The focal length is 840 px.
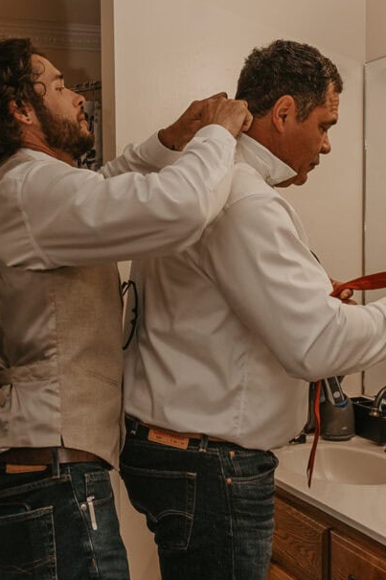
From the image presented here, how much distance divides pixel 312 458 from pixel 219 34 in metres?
1.52

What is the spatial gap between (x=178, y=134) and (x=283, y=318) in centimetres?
45

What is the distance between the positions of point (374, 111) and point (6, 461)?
6.52ft

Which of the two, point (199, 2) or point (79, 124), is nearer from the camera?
point (79, 124)

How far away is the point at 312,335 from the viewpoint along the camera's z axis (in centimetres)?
148

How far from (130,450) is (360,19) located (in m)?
1.93

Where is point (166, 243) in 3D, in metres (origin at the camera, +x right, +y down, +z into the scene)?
(-0.04, -0.07, 1.27)

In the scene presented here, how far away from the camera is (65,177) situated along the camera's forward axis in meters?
1.28

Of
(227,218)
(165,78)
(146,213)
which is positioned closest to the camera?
(146,213)

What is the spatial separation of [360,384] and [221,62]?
1.20 metres

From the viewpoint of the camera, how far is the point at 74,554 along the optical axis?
1319 millimetres

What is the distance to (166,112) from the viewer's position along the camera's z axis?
266 centimetres

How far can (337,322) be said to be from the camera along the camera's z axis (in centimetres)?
149

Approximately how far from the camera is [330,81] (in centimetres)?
172

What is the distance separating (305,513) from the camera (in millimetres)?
2161

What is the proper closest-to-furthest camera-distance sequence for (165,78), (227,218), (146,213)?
(146,213), (227,218), (165,78)

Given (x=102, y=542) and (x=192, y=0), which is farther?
(x=192, y=0)

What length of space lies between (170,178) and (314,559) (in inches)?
48.9

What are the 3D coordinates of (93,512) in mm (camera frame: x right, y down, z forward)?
(-161, 359, 1343)

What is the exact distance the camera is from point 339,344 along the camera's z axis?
149 cm

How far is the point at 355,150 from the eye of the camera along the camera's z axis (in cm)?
294

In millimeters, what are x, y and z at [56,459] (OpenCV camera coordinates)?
(-219, 273, 1339)

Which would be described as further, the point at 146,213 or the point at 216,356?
the point at 216,356
